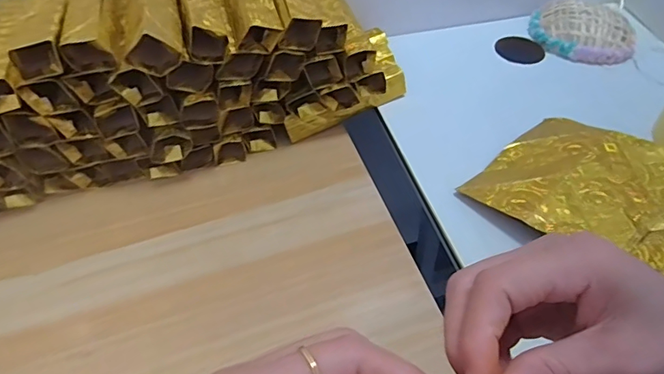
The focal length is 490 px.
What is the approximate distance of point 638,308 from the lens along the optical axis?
0.556ft

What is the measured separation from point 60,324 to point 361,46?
1.050 feet

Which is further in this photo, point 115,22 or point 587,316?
point 115,22

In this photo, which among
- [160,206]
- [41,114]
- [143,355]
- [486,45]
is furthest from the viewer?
[486,45]

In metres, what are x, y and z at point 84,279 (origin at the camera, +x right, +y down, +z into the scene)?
(-0.184, 0.070, 0.392)

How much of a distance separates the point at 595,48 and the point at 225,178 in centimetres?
43.3

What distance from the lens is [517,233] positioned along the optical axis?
0.382 metres

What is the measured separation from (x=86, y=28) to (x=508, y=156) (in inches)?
13.95

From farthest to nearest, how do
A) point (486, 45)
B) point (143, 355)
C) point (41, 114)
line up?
point (486, 45) > point (41, 114) > point (143, 355)

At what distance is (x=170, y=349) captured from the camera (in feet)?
1.168

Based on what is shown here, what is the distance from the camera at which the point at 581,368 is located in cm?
16.7

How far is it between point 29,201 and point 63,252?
7.3cm

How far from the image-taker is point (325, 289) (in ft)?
1.250

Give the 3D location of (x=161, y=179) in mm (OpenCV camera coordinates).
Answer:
(-151, -7, 462)

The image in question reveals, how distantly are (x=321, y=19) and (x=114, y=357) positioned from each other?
29.8 centimetres

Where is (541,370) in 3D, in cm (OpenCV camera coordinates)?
(7.5, 6.6, 16.7)

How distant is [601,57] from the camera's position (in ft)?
1.781

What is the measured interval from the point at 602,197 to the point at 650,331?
236 millimetres

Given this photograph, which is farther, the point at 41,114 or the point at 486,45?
the point at 486,45

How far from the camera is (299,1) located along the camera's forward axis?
0.413 metres

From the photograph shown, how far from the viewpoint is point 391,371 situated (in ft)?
0.520

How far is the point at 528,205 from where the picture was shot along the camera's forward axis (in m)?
0.382

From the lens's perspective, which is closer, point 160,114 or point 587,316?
point 587,316
